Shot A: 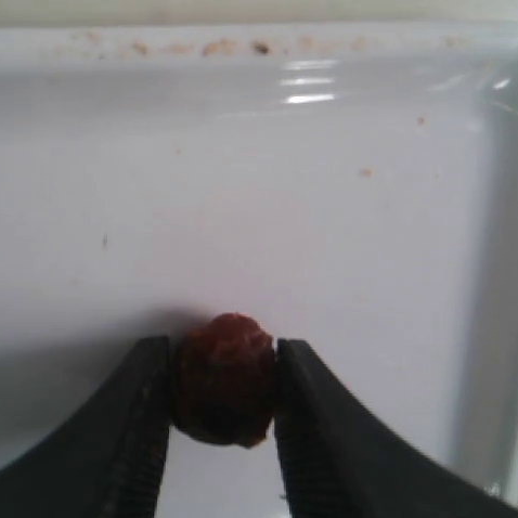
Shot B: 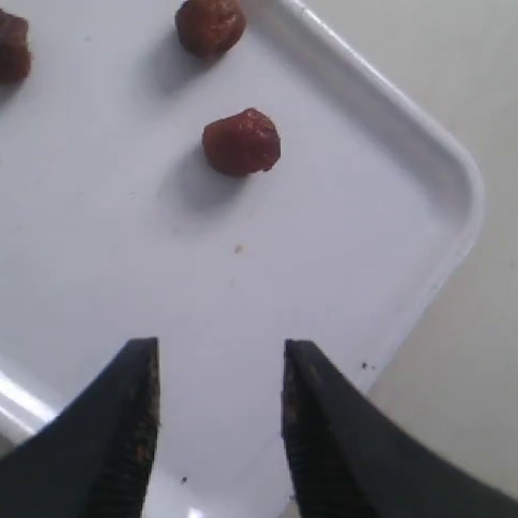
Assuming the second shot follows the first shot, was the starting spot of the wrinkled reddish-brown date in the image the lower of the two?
yes
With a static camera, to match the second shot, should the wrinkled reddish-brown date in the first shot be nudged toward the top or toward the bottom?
toward the top
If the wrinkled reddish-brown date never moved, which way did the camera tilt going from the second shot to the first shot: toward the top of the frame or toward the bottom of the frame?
toward the top of the frame
